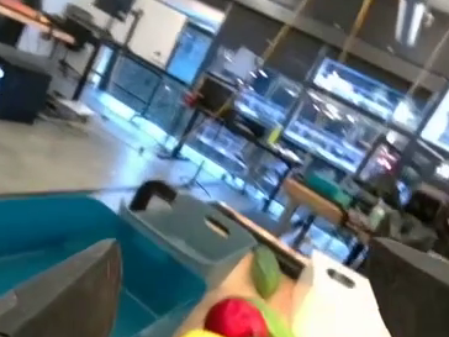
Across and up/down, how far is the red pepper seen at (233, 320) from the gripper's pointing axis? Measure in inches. right 0.6 inches, down 8.1 inches
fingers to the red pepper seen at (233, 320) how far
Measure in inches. 12.3 inches
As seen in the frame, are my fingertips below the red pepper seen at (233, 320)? no
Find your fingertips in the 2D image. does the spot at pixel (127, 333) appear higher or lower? lower
